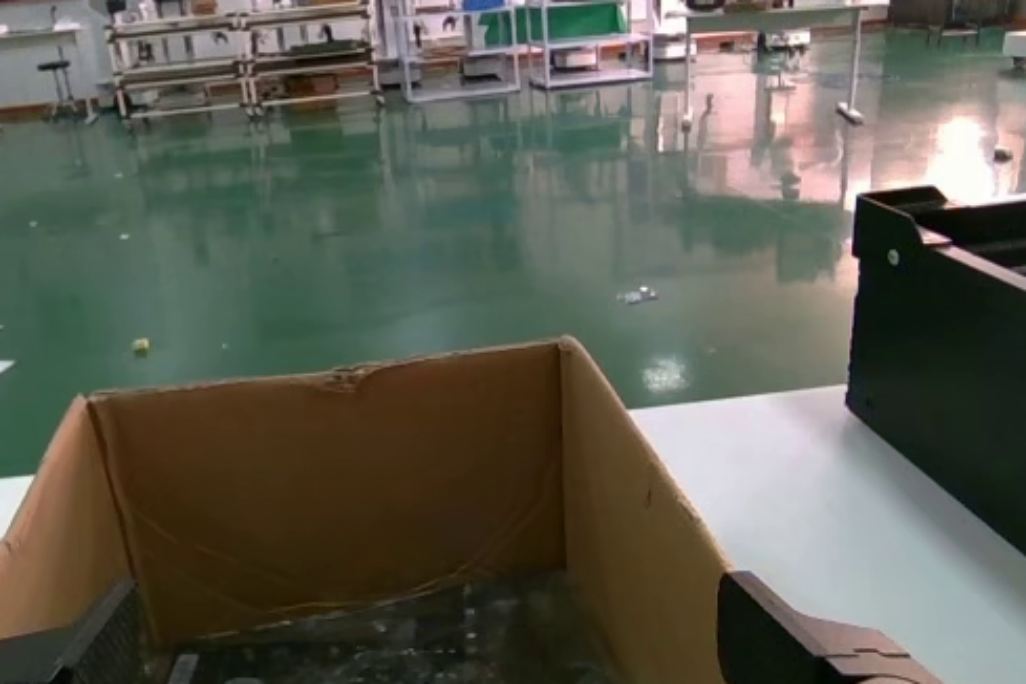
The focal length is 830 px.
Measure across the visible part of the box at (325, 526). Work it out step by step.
Real size ≈ 25.8 cm
Edges: (20, 509), (717, 549)
Apparent size = √((717 - 20)² + (549 - 509)²) = 698 px
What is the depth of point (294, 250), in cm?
365.6
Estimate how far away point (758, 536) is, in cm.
48.4
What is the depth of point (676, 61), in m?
6.559
